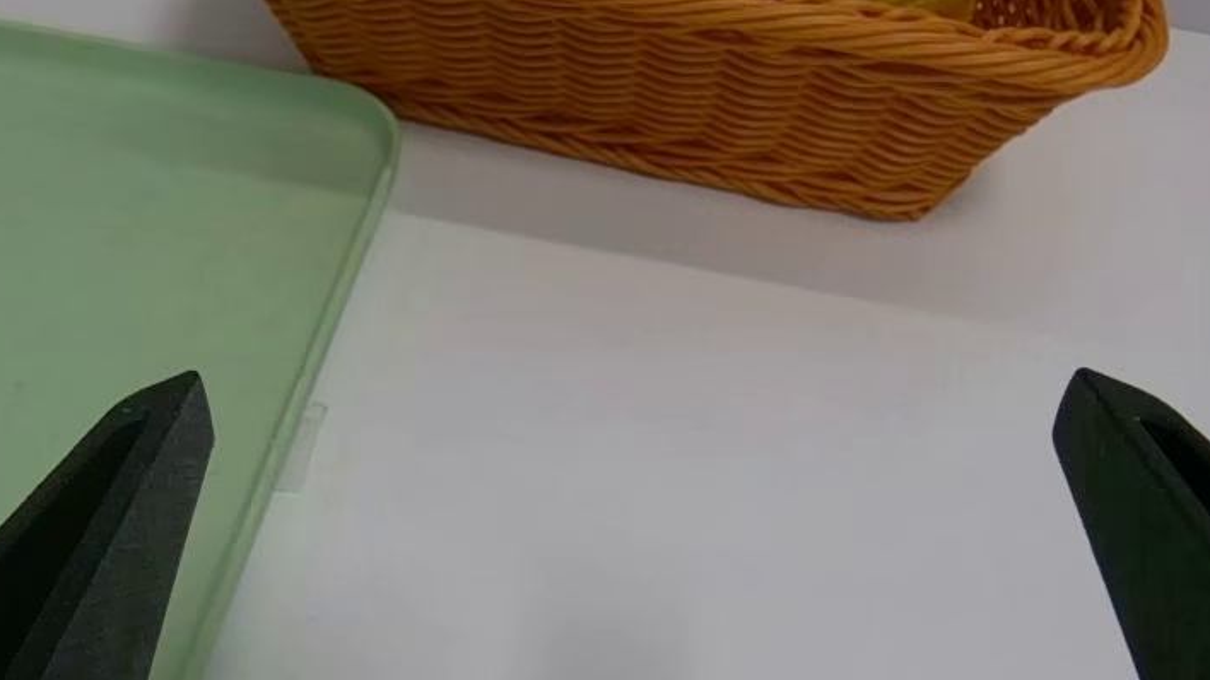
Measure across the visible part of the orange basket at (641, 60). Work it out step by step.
Real span ≈ 26.2 cm
Opposite edges: (284, 25), (1164, 25)
Span in pixels = 1164 - 284 = 880 px
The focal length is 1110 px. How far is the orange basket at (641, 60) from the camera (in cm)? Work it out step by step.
Depth = focal length * real span / span in pixels = 1110 * 26.2 / 880 = 33.0 cm
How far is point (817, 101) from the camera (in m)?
0.329
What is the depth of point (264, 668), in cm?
26.1
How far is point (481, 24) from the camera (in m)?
0.331
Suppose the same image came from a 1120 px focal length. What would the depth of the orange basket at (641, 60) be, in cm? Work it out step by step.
Depth = focal length * real span / span in pixels = 1120 * 26.2 / 880 = 33.3 cm
